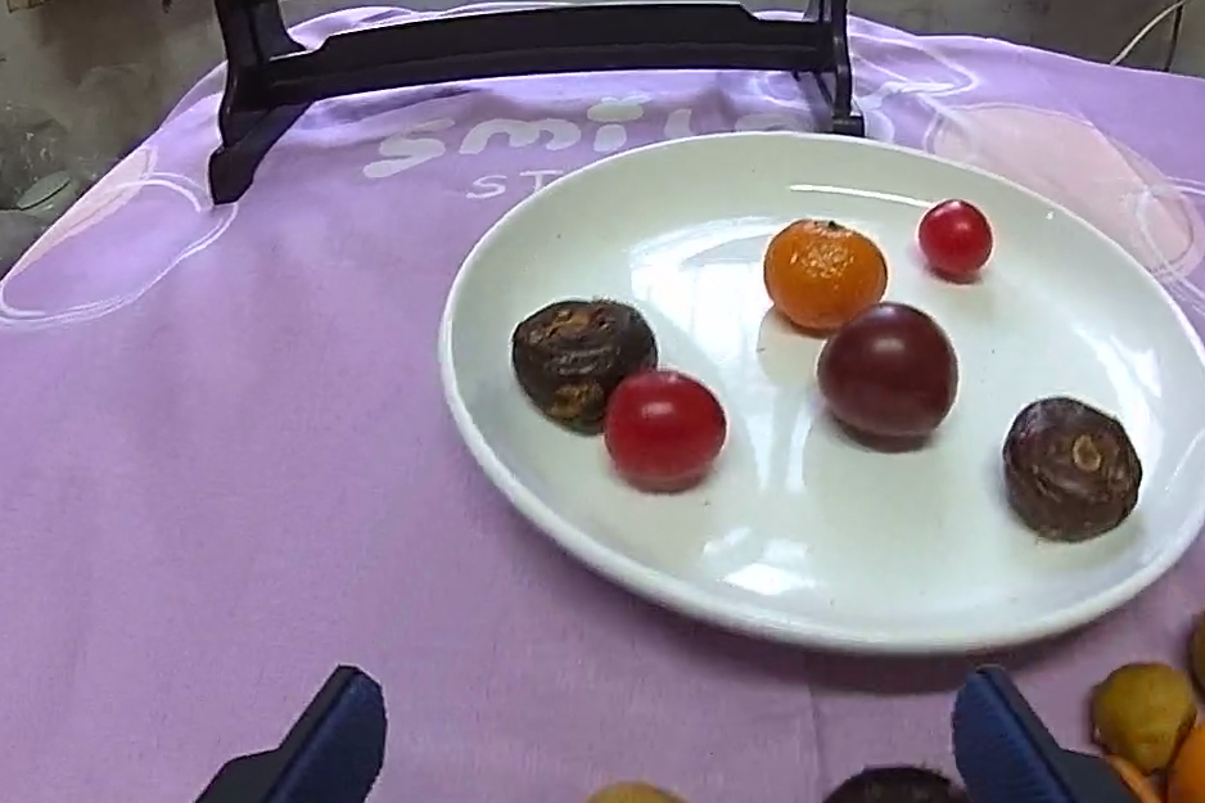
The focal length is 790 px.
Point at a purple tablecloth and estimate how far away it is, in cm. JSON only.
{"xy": [102, 459], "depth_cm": 23.2}
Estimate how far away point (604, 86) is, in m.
0.430
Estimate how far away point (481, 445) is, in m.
0.195
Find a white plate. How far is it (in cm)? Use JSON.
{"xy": [1168, 343], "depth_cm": 23.8}
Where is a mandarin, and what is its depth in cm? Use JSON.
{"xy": [824, 273], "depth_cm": 25.2}
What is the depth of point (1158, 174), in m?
0.368
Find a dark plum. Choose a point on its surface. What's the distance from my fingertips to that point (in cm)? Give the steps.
Where the fingertips would meet: at (665, 674), depth ~ 13.1 cm
Dark plum: at (888, 371), depth ~ 21.4 cm
Forward = object depth - fingertip depth = 21.4 - 13.1 = 8.3 cm
Right of the fingertips ~ 6.2 cm
Down from the fingertips ~ -6.2 cm
Straight-line distance = sqrt(forward**2 + right**2 + down**2) = sqrt(8.3**2 + 6.2**2 + (-6.2)**2) = 12.1 cm
